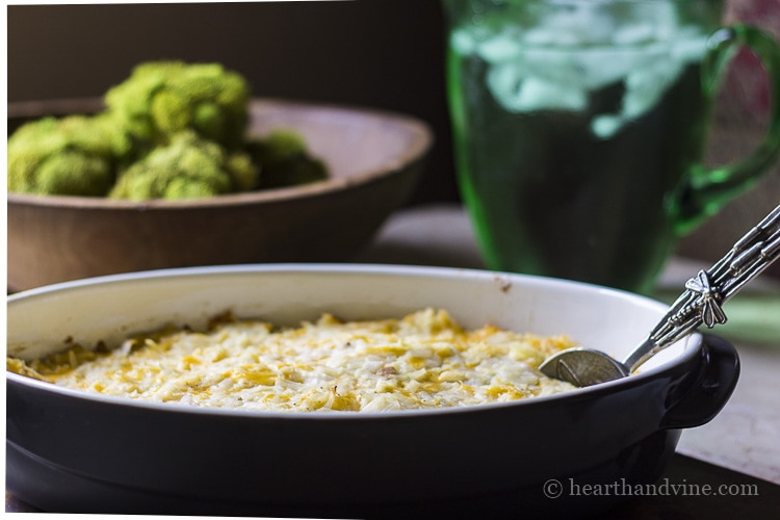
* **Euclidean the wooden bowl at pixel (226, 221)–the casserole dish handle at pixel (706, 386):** 31.1 centimetres
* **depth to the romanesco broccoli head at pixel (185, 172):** 90.2 centimetres
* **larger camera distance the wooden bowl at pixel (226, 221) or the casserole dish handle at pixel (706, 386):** the wooden bowl
